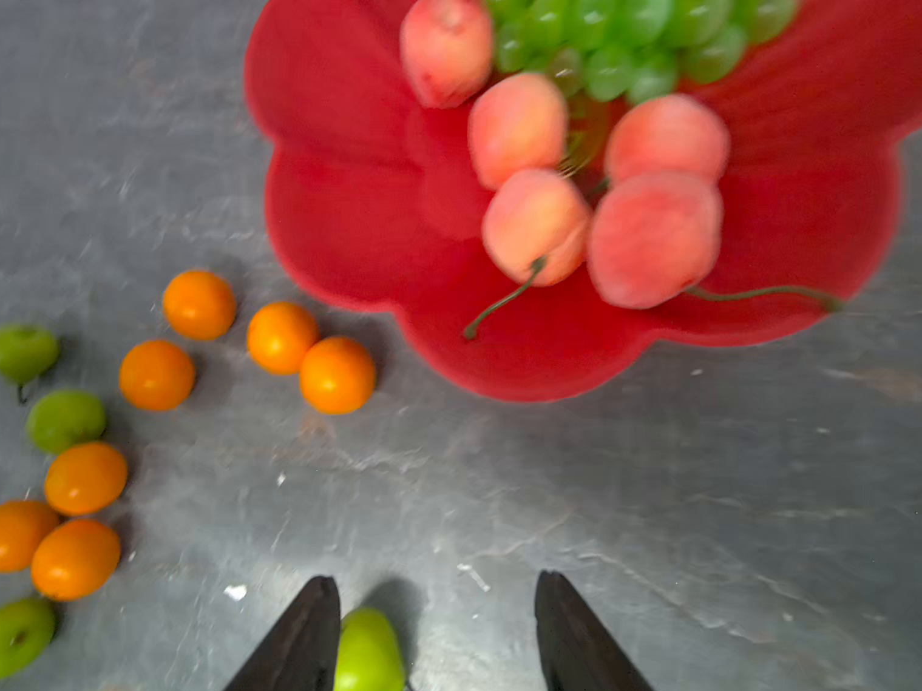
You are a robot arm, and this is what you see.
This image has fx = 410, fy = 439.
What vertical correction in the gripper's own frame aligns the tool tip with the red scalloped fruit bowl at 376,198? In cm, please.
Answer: It's 6.6cm up in the gripper's frame.
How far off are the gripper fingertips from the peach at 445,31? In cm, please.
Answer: It measures 19.7cm.
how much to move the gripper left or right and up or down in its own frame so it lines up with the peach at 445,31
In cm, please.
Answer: You'd move 0.3cm right and 12.7cm up.
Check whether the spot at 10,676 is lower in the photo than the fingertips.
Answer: Yes.
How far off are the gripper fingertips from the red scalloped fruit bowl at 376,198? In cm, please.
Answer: It measures 15.8cm.
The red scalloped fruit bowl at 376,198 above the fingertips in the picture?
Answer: Yes.
